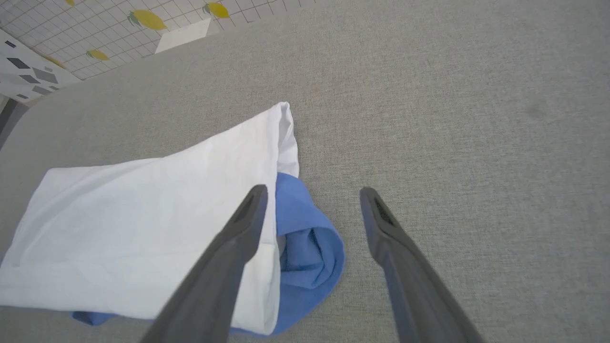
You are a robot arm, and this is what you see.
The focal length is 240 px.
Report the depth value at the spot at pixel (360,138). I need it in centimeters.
19.0 cm

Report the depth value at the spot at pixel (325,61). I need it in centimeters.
23.8 cm

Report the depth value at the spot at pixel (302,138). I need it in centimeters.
20.5 cm

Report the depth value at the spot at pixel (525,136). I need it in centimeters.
15.8 cm

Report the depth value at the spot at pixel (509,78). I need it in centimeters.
17.8 cm

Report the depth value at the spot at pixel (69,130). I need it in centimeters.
35.2 cm

